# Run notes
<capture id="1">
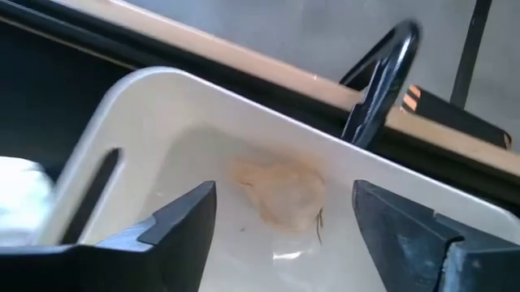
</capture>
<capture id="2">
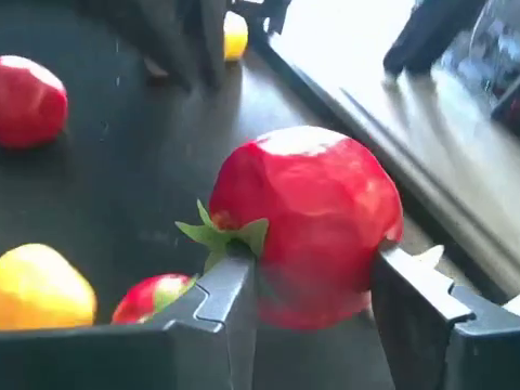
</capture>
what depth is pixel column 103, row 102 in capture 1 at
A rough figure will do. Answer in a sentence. In camera coordinates, pixel column 103, row 102 in capture 1 has a depth of 19 cm.
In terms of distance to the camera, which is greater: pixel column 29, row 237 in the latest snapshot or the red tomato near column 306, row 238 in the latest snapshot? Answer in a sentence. Comparing pixel column 29, row 237 in the latest snapshot with the red tomato near column 306, row 238 in the latest snapshot, the object at greater depth is pixel column 29, row 237 in the latest snapshot.
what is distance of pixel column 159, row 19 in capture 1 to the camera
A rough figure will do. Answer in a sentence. Pixel column 159, row 19 in capture 1 sits 20 cm from the camera.
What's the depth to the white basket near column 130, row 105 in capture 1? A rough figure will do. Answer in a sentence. The distance between the lens and the white basket near column 130, row 105 in capture 1 is 11 cm.
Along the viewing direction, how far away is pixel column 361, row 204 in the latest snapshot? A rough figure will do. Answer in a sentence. Along the camera's viewing axis, pixel column 361, row 204 in the latest snapshot is 9 cm out.
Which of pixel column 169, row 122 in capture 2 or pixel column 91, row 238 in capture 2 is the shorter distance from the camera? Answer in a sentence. Between pixel column 169, row 122 in capture 2 and pixel column 91, row 238 in capture 2, the one closer to the camera is pixel column 91, row 238 in capture 2.
